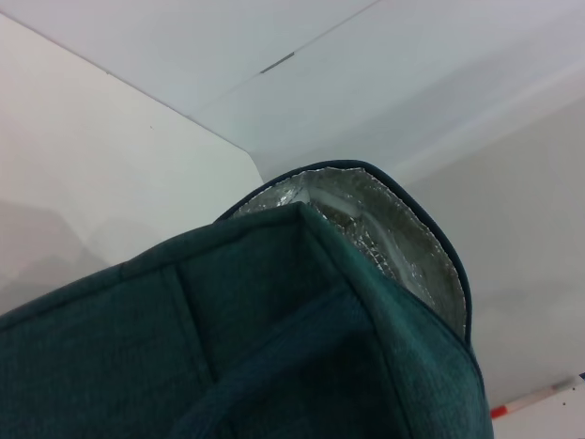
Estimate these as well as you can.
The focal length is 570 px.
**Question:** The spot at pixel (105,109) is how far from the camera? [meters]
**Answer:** 0.479 m

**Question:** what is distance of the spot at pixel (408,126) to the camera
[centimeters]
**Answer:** 102.0 cm

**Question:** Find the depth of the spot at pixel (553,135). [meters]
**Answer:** 1.398 m

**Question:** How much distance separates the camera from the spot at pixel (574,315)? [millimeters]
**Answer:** 1396 mm

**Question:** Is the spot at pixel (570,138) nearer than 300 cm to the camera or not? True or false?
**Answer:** true

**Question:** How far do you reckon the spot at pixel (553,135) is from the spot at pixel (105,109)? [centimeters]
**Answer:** 121.1 cm

